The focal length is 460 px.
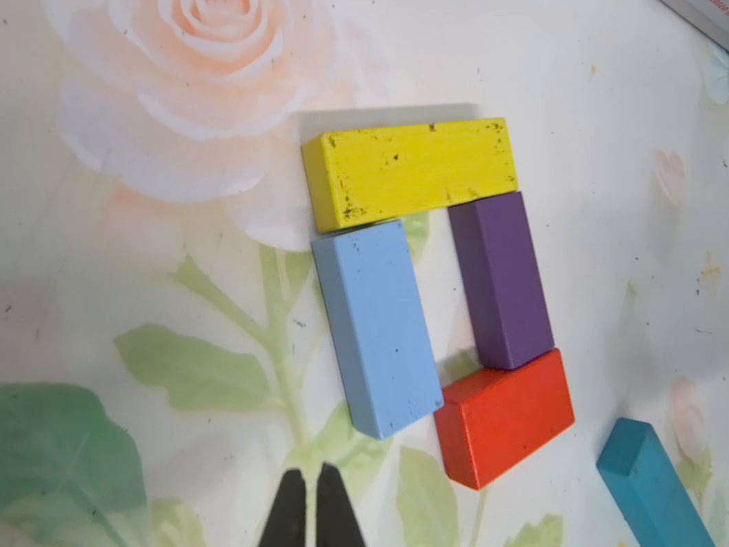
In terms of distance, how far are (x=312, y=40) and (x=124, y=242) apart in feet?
0.304

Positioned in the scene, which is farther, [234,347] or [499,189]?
[499,189]

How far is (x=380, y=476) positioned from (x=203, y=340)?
0.253 feet

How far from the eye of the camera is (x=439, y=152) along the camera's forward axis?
0.171m

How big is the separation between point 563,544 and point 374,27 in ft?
0.714

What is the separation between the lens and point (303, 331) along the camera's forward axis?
15.1 cm

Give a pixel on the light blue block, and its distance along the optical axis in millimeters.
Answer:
(376, 328), 151 millimeters

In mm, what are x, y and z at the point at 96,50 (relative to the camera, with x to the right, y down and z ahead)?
(-75, -58, 118)

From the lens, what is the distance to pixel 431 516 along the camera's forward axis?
178 mm

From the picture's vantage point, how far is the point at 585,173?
0.819ft

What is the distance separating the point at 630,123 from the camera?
280 mm

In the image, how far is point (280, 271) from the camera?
147 millimetres

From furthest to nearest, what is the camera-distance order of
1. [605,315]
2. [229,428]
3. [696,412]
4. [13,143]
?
[696,412] > [605,315] > [229,428] > [13,143]

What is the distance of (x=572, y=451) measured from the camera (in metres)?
0.228

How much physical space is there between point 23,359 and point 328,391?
0.287 ft

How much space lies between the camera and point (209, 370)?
0.435ft

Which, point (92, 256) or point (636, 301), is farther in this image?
point (636, 301)

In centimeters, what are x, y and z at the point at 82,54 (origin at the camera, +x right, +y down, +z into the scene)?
(-7.7, -5.6, 11.6)
